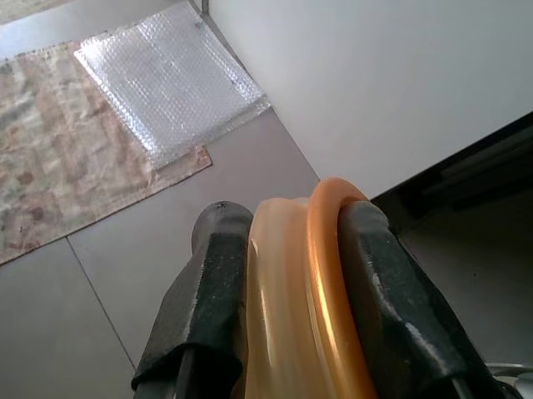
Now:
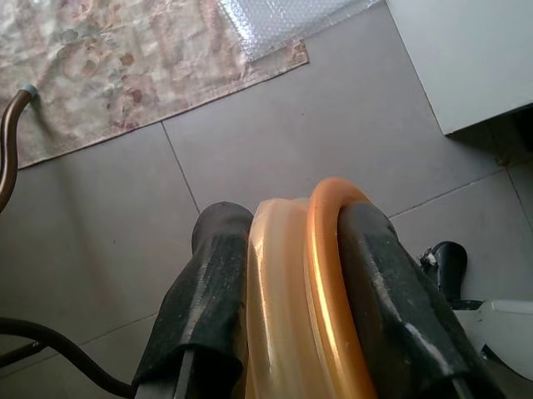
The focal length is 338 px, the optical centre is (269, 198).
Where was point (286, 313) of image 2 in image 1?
moved
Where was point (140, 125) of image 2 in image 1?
[41, 244]
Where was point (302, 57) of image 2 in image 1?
[206, 161]
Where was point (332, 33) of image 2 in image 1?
[231, 138]
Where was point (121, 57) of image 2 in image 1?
[18, 177]
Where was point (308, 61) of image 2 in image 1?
[212, 164]
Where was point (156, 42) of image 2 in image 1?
[58, 160]
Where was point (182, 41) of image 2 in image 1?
[86, 156]
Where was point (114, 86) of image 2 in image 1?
[10, 206]
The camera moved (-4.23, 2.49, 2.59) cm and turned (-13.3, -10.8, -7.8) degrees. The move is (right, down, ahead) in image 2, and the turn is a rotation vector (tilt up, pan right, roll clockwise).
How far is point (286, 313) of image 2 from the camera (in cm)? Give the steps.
In image 1: it moved, so can't triangulate
Estimated depth ≈ 7.2 cm
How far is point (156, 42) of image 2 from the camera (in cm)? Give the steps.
In image 1: (58, 160)
Lens distortion: small
Corrected for the turn = (58, 160) rotated by (13.3, 10.8, 7.8) degrees = (140, 61)
Parallax in y = 61 - 42 = 19 px
Pixels from centre = 61 - 198 = -137 px
Depth = (focal length × move down - pixels from centre × move ahead) / parallax = (338 × 2.49 - (-137) × 2.59) / 19 = (841.62 - (-354.83)) / 19 = 1196.45 / 19 = 63.0 cm
